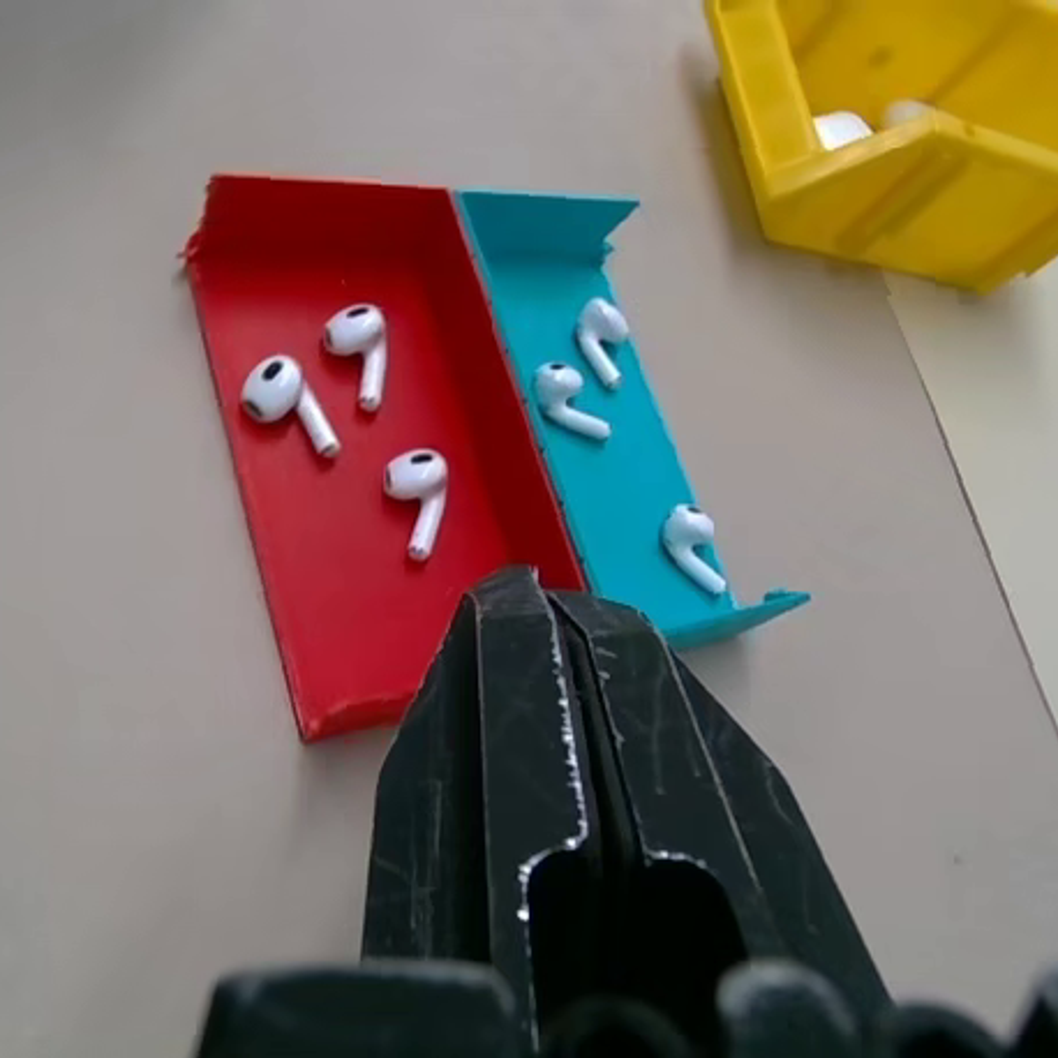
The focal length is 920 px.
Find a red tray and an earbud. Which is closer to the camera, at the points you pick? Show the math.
Red tray: at (285, 252), depth ≈ 26.6 cm
Earbud: at (273, 391), depth ≈ 24.0 cm
Compare the depths: 24.0 < 26.6
Closer: earbud
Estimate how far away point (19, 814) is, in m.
0.19
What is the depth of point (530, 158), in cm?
33.8
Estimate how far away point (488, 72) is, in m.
0.35
